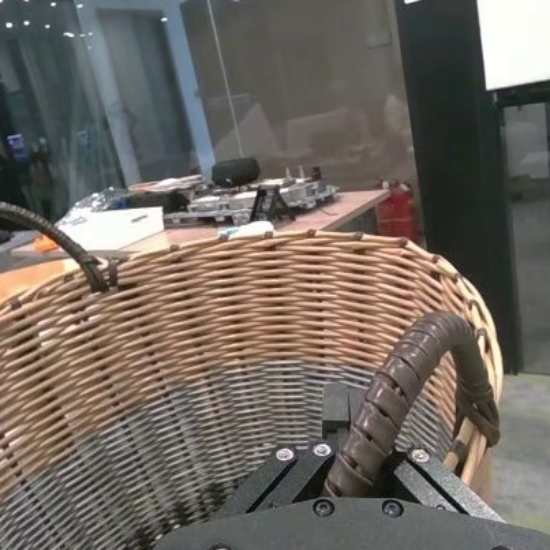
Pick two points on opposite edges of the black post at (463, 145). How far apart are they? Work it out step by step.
Real size ≈ 28.1 cm
Edge pixels: (416, 152), (501, 141)
Size in pixels = √((501 − 416)² + (152 − 141)²) = 86 px
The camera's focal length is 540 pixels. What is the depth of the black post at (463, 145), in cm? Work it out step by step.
Depth = focal length × real size / size in pixels = 540 × 28.1 / 86 = 176.4 cm
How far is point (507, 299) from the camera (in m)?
1.868
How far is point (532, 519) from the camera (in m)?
1.338
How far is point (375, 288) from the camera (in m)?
0.400
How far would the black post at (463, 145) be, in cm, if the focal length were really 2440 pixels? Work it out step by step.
Depth = focal length × real size / size in pixels = 2440 × 28.1 / 86 = 797.3 cm
